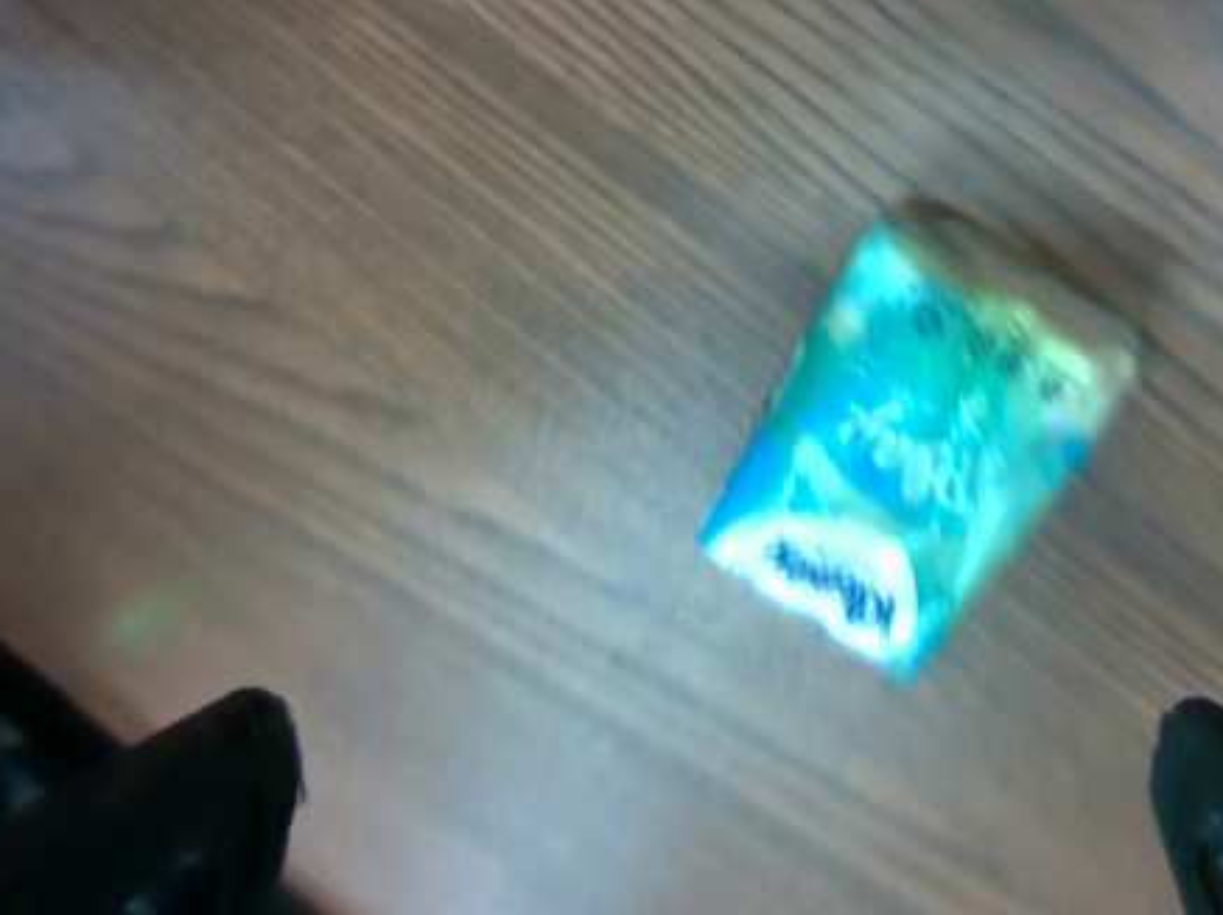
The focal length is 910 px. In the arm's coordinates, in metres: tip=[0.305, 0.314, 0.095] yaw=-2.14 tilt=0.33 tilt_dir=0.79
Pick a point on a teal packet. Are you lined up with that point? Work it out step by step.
Teal packet: at (958, 379)
Spot straight below the gripper: (859, 474)
Offset right in the image ≈ 0.014 m
Offset up in the image ≈ 0.019 m
Image right, in the arm's axes = (cos(yaw), sin(yaw)) = (cos(-2.14), sin(-2.14)) = (-0.539, -0.842)
Image up, in the arm's axes = (-sin(yaw), cos(yaw)) = (0.842, -0.539)
Move = offset right · image right + offset up · image up = 0.014 · (-0.539, -0.842) + 0.019 · (0.842, -0.539) = (0.008, -0.022) m
Goal = tip + move = (0.305, 0.314) + (0.008, -0.022) = (0.313, 0.292) m
Length of the move = √(0.008² + (-0.022)²) = 0.023 m
Lined up (within 0.02 m)? 0.023 ≥ 0.02, so no
